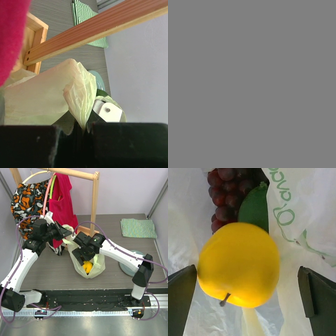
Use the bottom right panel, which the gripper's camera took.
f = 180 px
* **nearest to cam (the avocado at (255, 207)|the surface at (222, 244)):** surface at (222, 244)
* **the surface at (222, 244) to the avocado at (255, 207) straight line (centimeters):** 7
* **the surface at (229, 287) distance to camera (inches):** 6
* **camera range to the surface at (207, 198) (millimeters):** 279
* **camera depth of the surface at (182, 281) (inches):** 5
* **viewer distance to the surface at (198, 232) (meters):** 0.31
